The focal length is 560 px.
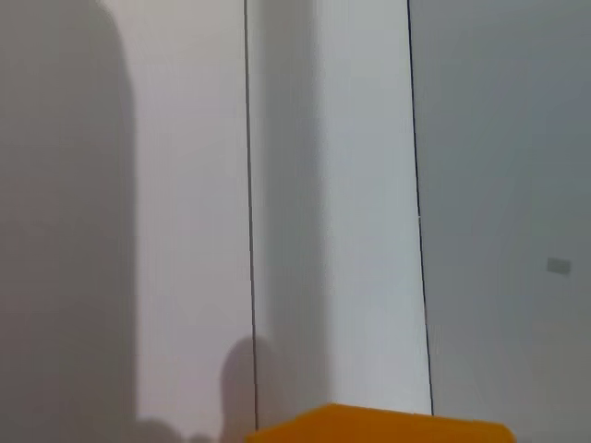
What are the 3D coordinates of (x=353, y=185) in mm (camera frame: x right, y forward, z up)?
(86, 757, 52)

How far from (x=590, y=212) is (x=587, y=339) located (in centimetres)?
17.3

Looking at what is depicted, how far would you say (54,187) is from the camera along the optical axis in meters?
0.43

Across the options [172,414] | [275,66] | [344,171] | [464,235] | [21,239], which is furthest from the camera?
[464,235]

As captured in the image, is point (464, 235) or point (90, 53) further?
point (464, 235)

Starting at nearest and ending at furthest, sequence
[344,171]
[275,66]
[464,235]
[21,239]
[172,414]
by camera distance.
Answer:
[21,239] → [172,414] → [275,66] → [344,171] → [464,235]

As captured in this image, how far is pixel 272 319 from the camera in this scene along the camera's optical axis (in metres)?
0.61

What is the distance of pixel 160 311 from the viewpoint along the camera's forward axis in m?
0.49

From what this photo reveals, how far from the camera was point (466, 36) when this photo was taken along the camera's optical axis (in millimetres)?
879

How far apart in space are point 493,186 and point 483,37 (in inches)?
9.05

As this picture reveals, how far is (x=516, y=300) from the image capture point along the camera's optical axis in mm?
826

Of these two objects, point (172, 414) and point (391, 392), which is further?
point (391, 392)

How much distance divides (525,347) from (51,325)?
2.165ft

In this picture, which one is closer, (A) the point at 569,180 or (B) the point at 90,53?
(B) the point at 90,53

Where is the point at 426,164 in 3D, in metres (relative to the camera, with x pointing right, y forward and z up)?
(0.220, 0.906, 0.096)

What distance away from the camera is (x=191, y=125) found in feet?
1.77

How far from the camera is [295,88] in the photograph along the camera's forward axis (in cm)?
67.3

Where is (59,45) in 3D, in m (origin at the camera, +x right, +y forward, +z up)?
(-0.180, 0.445, 0.140)

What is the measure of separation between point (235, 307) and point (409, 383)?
390mm

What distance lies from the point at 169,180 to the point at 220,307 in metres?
0.13

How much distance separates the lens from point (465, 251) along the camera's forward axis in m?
0.87

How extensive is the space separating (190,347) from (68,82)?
0.25m

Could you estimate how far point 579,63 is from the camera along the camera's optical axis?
2.596 feet
